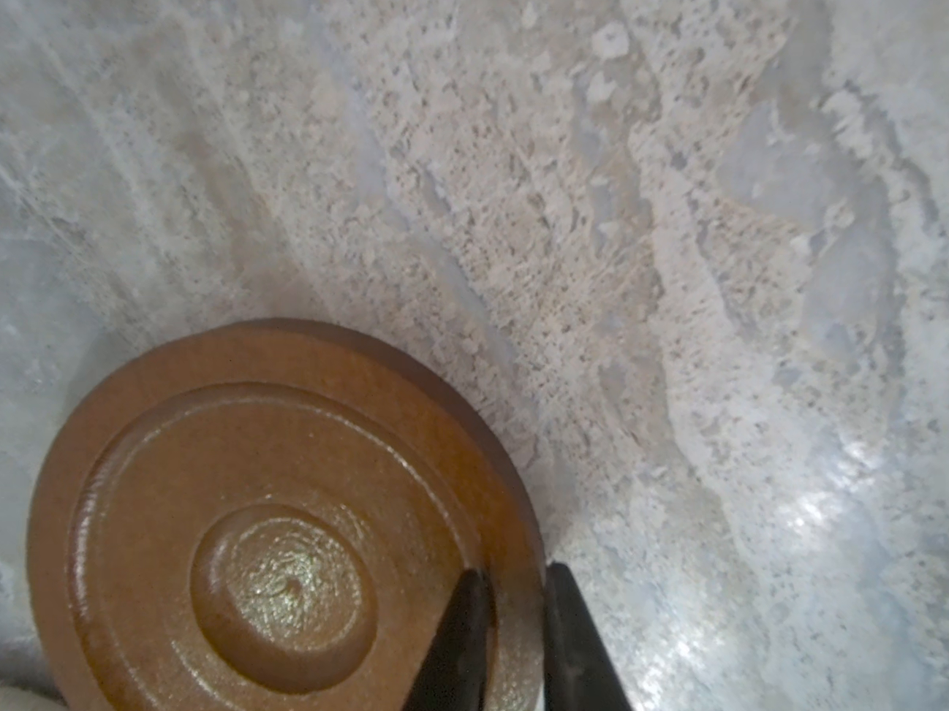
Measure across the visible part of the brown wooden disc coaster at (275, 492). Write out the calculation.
Actual size ≈ 10.7 cm
Edges: (30, 520), (534, 520)
Size in pixels = 534 − 30 = 504 px
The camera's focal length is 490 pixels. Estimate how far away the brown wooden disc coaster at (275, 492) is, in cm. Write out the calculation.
Depth = focal length × actual size / size in pixels = 490 × 10.7 / 504 = 10.4 cm
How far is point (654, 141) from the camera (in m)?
0.09
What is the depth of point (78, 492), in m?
0.10
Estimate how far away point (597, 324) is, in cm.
9.5
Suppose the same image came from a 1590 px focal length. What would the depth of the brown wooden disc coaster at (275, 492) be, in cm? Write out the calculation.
Depth = focal length × actual size / size in pixels = 1590 × 10.7 / 504 = 33.8 cm
